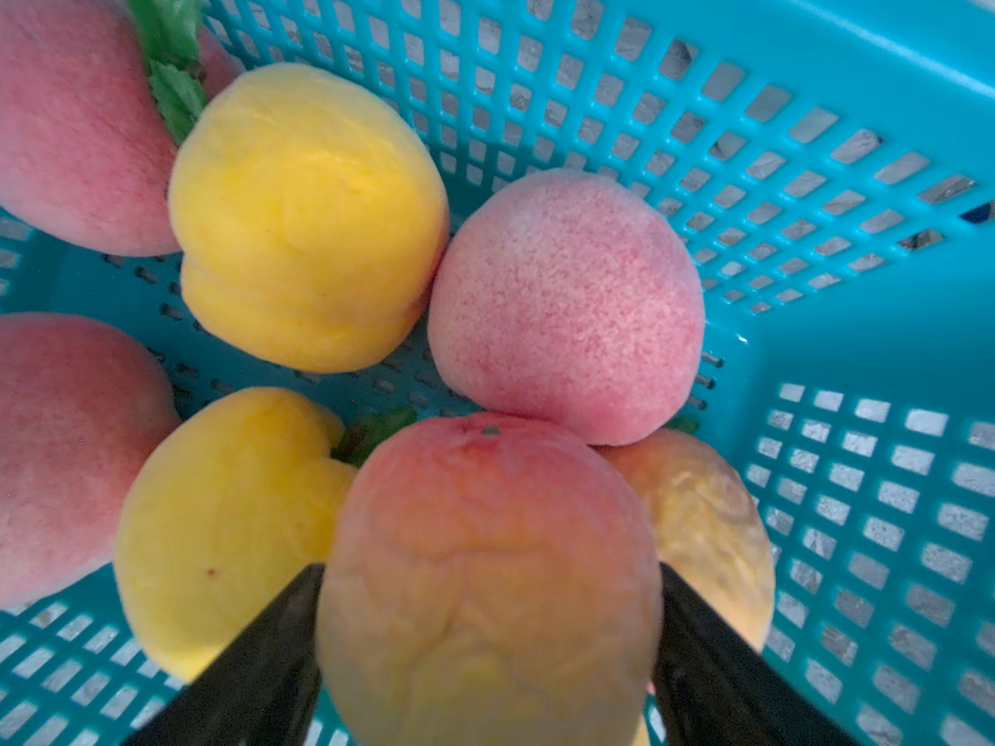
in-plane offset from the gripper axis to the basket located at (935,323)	Right by 12.1 centimeters / up by 4.3 centimeters.
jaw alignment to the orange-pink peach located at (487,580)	Left by 0.0 centimeters / up by 2.8 centimeters.
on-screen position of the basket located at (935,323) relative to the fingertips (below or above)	Above.
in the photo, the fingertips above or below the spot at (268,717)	Above.
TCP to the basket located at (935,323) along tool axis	4.2 centimeters.
